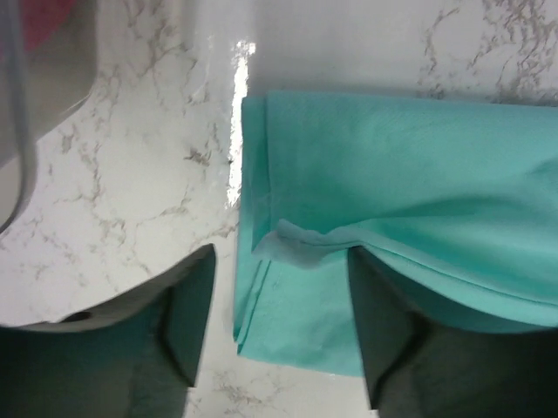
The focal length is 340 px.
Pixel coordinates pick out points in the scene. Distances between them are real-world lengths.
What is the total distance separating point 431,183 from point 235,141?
0.320 feet

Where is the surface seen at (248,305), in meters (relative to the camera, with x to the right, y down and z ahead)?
(-0.023, 0.061, 0.219)

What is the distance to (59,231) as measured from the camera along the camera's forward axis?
0.694 ft

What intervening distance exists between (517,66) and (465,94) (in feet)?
0.074

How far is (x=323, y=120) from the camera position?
0.154 metres

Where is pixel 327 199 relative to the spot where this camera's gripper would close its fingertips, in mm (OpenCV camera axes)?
(23, -24, 21)

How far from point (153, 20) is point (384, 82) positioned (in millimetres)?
107

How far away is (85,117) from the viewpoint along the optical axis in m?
0.174

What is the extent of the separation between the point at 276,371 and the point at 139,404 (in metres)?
0.205

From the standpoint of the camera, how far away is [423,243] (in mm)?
174

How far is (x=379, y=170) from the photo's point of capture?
161mm

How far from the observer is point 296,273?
0.206 meters

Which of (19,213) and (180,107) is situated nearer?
(180,107)

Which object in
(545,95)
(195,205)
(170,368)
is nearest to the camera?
(170,368)

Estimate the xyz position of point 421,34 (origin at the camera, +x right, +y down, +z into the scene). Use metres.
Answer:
(0.059, -0.075, 0.144)

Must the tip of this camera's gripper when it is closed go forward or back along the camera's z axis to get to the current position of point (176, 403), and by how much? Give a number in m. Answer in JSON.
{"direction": "back", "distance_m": 0.050}

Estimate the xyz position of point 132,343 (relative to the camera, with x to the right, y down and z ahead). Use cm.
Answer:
(-3.1, 2.8, 7.1)

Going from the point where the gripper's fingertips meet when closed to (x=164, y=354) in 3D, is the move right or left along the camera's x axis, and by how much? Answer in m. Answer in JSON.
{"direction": "left", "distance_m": 0.030}

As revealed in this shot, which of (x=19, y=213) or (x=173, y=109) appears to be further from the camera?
(x=19, y=213)

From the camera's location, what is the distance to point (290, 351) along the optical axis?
235 mm

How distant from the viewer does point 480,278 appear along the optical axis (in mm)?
180

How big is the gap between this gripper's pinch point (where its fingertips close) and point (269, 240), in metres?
0.011

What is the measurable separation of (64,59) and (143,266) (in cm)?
12.4

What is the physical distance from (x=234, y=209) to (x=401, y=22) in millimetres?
122

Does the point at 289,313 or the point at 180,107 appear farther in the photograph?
the point at 289,313

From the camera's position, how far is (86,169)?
0.189 m

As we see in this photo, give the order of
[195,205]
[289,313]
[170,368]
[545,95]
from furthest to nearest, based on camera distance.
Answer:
1. [289,313]
2. [195,205]
3. [545,95]
4. [170,368]
